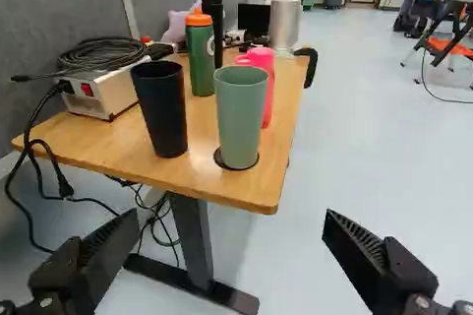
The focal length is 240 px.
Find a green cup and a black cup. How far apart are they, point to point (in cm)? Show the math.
Green cup: at (241, 115), depth ≈ 36.9 cm
Black cup: at (161, 107), depth ≈ 39.8 cm
Gap across the image ≈ 13.5 cm
Depth gap = 39.8 − 36.9 = 2.9 cm
Straight-line distance = √(gap across the image² + depth gap²) = √(13.5² + 2.9²) = 13.8 cm
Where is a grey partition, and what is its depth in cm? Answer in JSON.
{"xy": [28, 24], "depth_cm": 54.0}
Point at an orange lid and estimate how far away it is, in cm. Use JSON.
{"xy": [199, 20], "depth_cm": 57.9}
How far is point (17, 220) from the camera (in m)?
0.599
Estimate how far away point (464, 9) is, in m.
2.207
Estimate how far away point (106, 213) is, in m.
0.917
